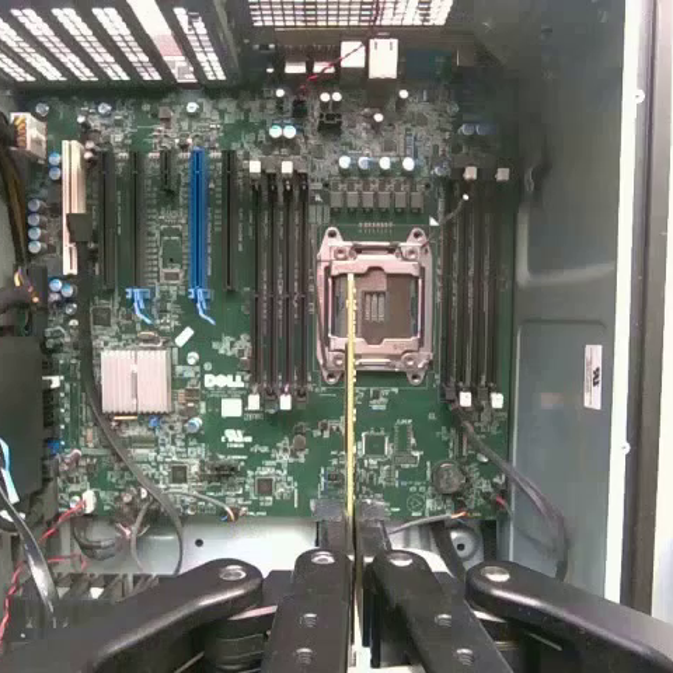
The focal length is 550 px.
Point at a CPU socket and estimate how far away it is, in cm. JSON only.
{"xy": [390, 269], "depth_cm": 36.0}
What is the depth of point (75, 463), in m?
0.362
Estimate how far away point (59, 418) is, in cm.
36.1
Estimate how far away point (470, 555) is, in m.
0.378
